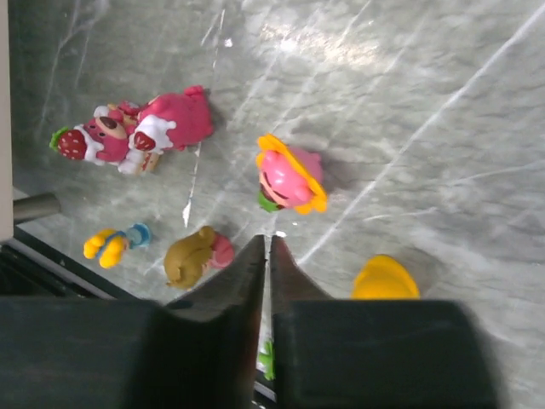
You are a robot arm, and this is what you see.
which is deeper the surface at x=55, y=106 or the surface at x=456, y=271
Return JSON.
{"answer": "surface at x=55, y=106"}
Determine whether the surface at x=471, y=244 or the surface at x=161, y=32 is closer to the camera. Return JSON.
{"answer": "surface at x=471, y=244"}
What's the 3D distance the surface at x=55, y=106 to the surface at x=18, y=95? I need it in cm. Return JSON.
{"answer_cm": 5.6}
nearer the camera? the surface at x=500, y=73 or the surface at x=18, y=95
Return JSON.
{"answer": "surface at x=500, y=73"}
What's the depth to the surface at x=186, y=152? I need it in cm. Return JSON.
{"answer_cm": 27.3}
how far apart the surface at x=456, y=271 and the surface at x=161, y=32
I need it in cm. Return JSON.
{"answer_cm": 27.1}
